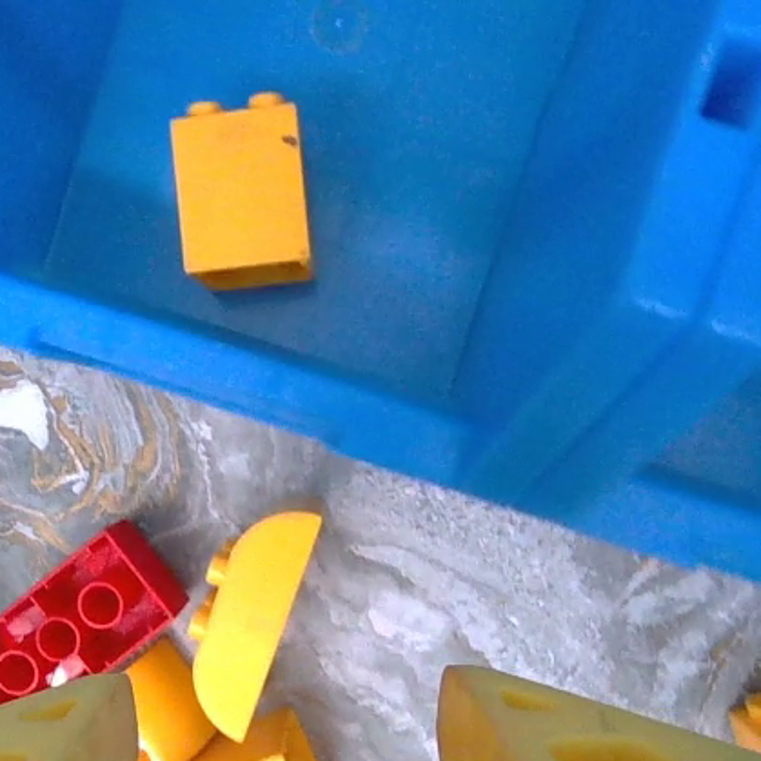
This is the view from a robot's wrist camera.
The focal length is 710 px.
Is the orange-yellow square brick located at (235, 158) most distant from the right or left edge of the photo?
right

If the camera were level and pointing due south, would the orange-yellow square brick located at (235, 158) be toward the west or east?
east

